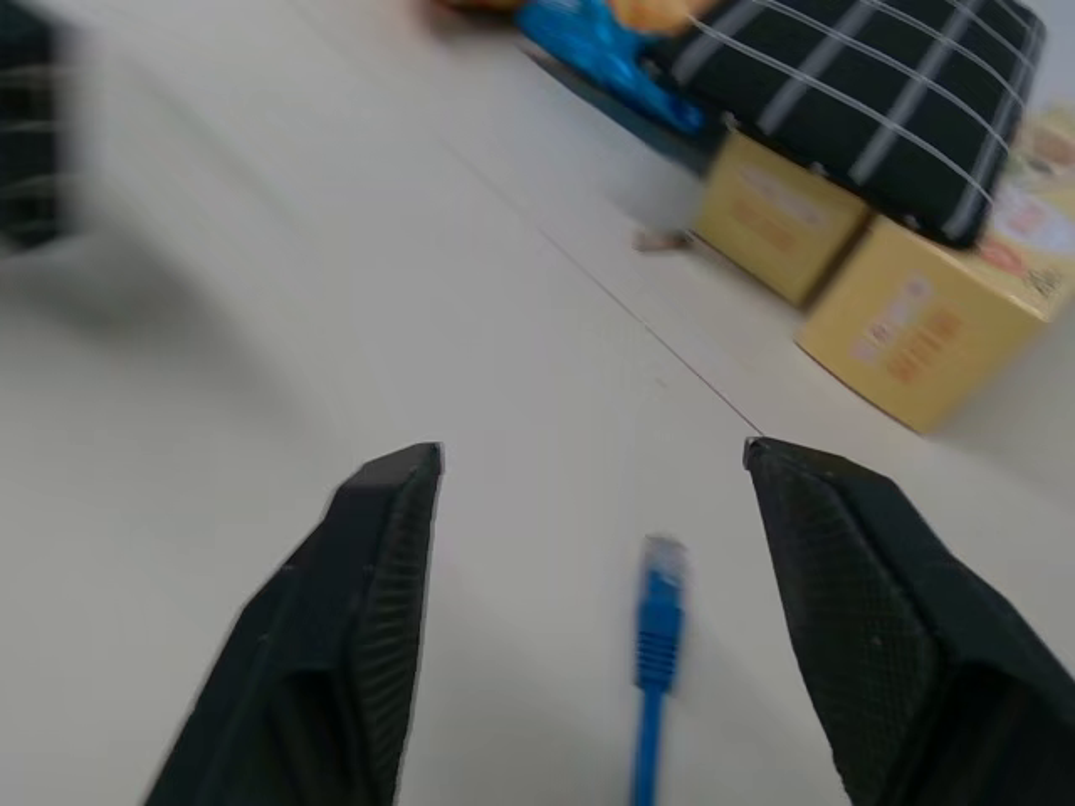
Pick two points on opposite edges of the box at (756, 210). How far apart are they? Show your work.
True size: about 6.2 cm
Opposite edges: (708, 183), (840, 259)
Size in pixels = sqrt((840 - 708)^2 + (259 - 183)^2) = 152 px
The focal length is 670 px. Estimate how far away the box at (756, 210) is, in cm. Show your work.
Distance from the camera = focal length * true size / size in pixels = 670 * 6.2 / 152 = 27.3 cm
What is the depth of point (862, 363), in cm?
26.2
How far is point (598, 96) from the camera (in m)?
0.374
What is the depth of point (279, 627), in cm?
6.3
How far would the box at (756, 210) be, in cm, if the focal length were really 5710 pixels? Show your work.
Distance from the camera = focal length * true size / size in pixels = 5710 * 6.2 / 152 = 232.9 cm
